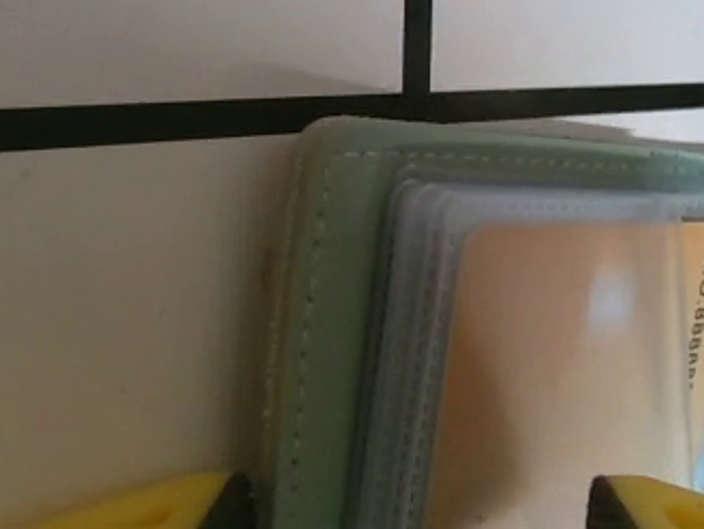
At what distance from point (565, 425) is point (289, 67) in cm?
5.1

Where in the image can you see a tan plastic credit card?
[553, 328]

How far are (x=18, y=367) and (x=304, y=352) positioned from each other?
0.091 feet

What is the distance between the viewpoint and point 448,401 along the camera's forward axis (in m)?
0.090

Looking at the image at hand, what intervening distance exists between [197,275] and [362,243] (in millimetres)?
18

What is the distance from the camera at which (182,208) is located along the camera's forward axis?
89 millimetres

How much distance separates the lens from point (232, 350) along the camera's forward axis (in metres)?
0.096

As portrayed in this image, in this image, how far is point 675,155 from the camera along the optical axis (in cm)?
11.8

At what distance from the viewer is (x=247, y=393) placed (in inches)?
3.87

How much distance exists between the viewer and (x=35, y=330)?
85 mm

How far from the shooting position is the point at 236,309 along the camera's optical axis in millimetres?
95

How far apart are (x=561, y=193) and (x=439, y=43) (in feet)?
0.076

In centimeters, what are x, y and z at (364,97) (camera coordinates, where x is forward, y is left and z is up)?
(9.6, -0.2, 1.9)

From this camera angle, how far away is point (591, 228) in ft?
0.306

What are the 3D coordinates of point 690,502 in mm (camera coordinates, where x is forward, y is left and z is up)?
(81, -33, -23)
